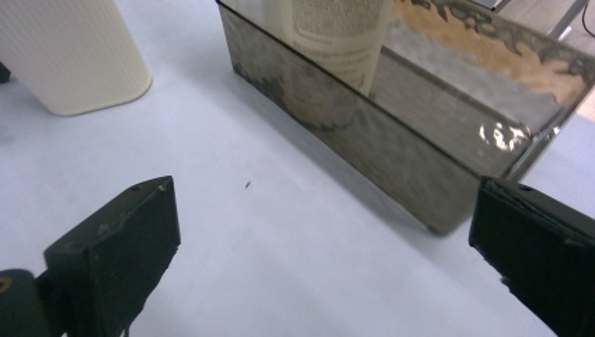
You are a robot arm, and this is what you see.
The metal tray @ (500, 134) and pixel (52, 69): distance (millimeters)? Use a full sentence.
In the real scene, the metal tray @ (500, 134) and pixel (52, 69) are separated by 386 mm, point to point.
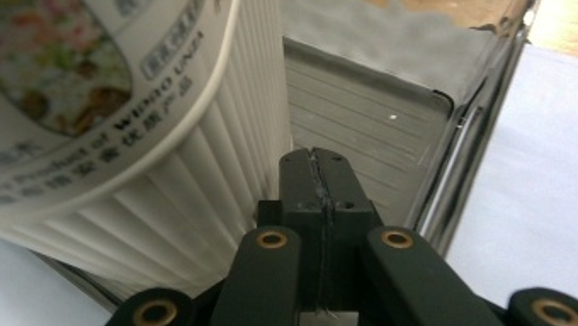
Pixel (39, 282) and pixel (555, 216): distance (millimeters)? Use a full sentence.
In the real scene, pixel (39, 282) and pixel (555, 216) are separated by 222 mm, point to point.
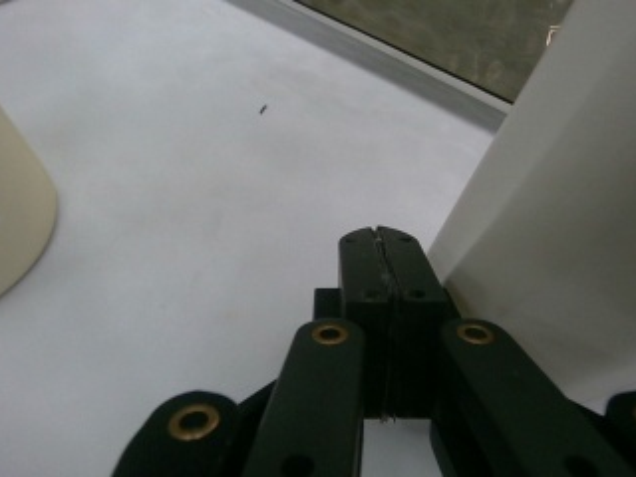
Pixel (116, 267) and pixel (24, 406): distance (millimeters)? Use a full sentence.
In the real scene, pixel (116, 267) and pixel (24, 406) are separated by 47 mm, point to point.
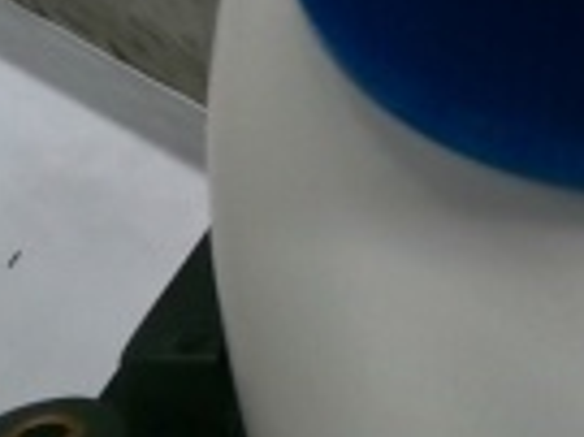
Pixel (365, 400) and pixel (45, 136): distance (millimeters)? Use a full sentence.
In the real scene, pixel (365, 400) and pixel (45, 136) are separated by 273 mm, point to point.
